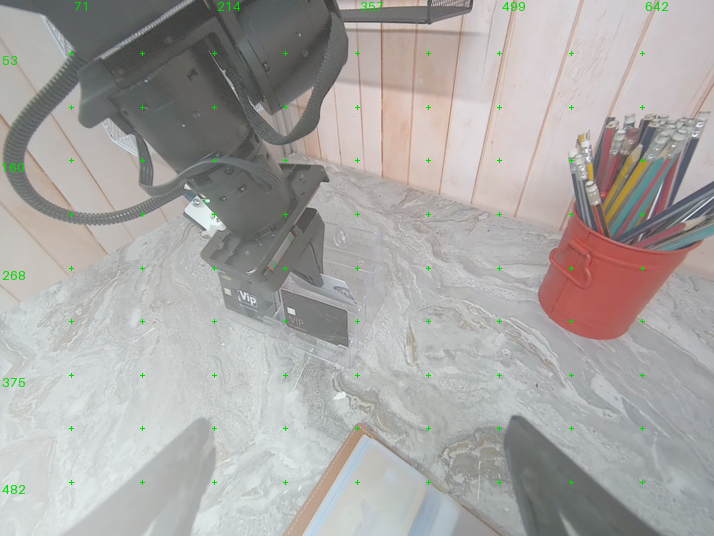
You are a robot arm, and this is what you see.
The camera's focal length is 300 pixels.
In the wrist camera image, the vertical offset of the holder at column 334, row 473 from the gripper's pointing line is 17.4 cm down.
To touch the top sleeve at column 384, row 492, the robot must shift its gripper 2.4 cm to the right, 16.9 cm down and 7.3 cm forward.
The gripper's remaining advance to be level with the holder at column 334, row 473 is 8.9 cm.
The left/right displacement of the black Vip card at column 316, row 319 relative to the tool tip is 4.3 cm to the left.
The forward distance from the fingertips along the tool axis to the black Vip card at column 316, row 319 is 21.7 cm.
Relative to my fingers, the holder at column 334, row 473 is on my left.
